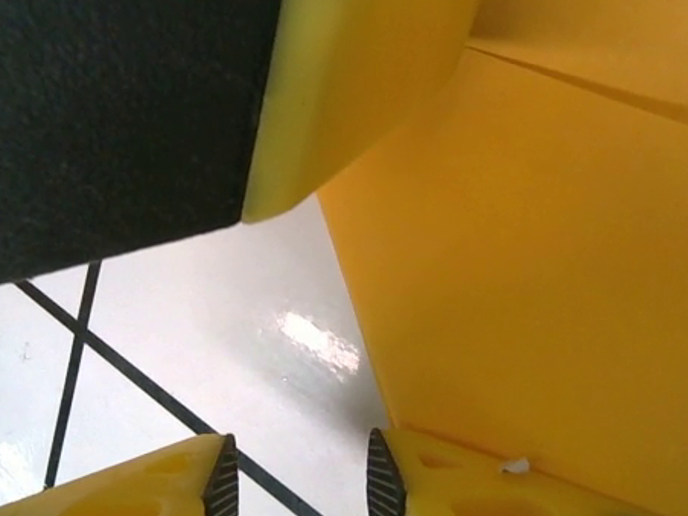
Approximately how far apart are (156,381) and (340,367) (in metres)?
0.05

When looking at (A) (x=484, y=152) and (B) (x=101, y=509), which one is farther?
(A) (x=484, y=152)

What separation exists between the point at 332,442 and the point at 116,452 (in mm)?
63

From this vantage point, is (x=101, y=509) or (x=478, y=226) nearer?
(x=101, y=509)

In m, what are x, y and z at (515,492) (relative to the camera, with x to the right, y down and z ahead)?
(0.020, 0.027, 0.072)

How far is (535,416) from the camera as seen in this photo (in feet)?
0.30

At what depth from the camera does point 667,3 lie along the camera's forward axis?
0.247ft

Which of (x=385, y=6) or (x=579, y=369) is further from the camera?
(x=579, y=369)

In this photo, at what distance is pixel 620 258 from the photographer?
8.2 cm

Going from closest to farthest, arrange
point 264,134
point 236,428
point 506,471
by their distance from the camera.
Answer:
point 264,134 → point 506,471 → point 236,428

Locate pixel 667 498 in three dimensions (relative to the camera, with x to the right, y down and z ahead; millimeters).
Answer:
(43, 32, 84)

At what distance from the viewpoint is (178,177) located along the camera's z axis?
49 millimetres

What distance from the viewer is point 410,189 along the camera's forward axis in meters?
0.10

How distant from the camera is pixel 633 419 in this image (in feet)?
0.28

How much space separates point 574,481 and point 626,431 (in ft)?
0.04

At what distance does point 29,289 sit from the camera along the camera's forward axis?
149 millimetres

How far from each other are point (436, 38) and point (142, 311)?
9.0 cm

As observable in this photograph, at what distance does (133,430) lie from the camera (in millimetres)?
136

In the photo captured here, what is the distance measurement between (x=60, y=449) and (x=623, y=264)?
14.0cm

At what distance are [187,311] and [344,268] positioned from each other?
3.9 centimetres

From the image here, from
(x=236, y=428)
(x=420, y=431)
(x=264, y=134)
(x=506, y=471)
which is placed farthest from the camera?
(x=236, y=428)

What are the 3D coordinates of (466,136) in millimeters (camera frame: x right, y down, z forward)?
(18, -18, 89)

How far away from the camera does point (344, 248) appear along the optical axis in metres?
0.10
